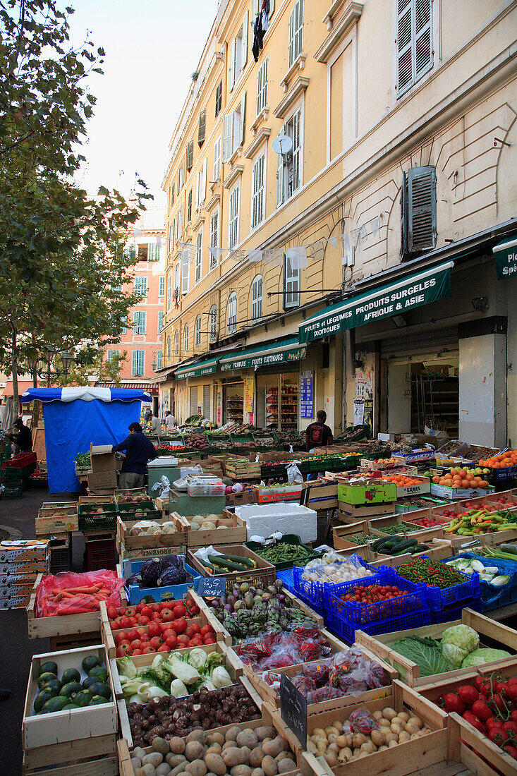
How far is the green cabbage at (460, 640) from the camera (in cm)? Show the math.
Opposite edges: (443, 631), (479, 644)
Physical size ~ 25.2 cm
Size in pixels = sqrt((479 - 443)**2 + (644 - 631)**2) = 38 px
Focal length ~ 500 px
Depth = focal length * physical size / size in pixels = 500 * 25.2 / 38 = 331.6 cm
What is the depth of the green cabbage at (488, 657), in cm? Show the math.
Opposite edges: (461, 664), (509, 653)
Physical size ~ 31.1 cm
Size in pixels = sqrt((509 - 461)**2 + (664 - 653)**2) = 49 px
Depth = focal length * physical size / size in pixels = 500 * 31.1 / 49 = 317.3 cm
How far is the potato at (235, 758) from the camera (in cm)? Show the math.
Opposite edges: (222, 756), (249, 756)
Physical size ~ 12.7 cm
Size in pixels = 249 - 222 = 27 px
Depth = focal length * physical size / size in pixels = 500 * 12.7 / 27 = 235.2 cm
